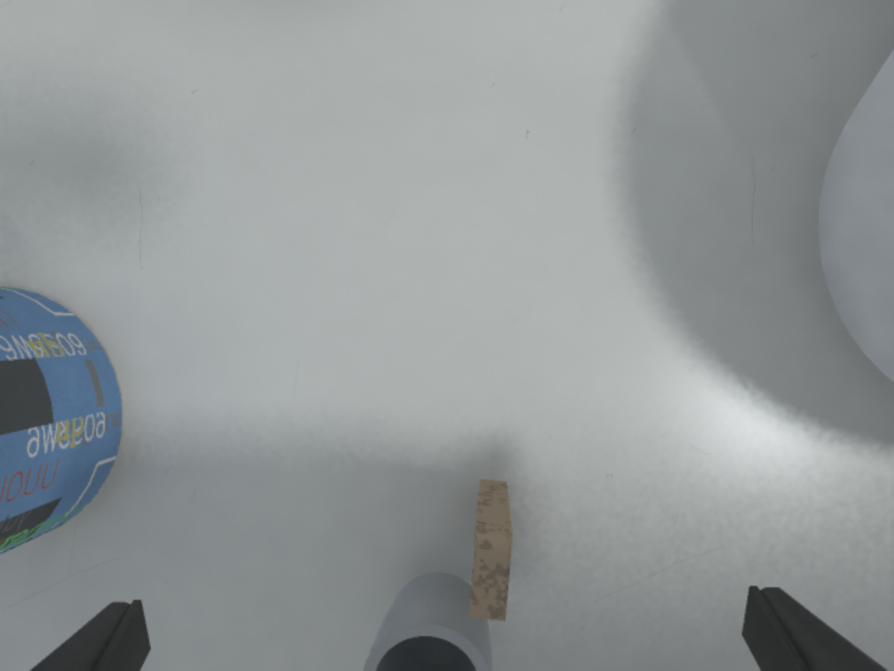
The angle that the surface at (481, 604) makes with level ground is 1 deg.
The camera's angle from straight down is 4 deg.
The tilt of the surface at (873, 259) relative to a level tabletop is 79 deg.
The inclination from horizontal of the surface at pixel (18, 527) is 90 deg.
